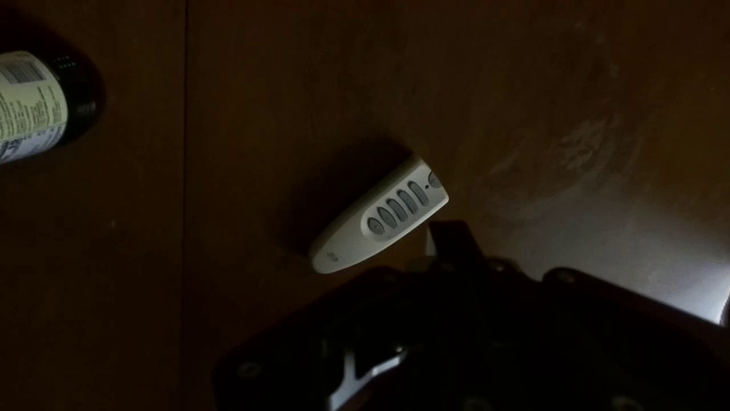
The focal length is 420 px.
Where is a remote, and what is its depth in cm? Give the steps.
Location: (409, 196)
Edge pixels: (315, 270), (435, 174)
Span in pixels = √((435 − 315)² + (270 − 174)²) = 154 px
Actual span ≈ 13.8 cm
Depth = focal length × actual span ÷ span in pixels = 420 × 13.8 ÷ 154 = 37.6 cm
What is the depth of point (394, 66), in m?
0.328
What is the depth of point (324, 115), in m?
0.335
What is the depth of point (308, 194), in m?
0.360
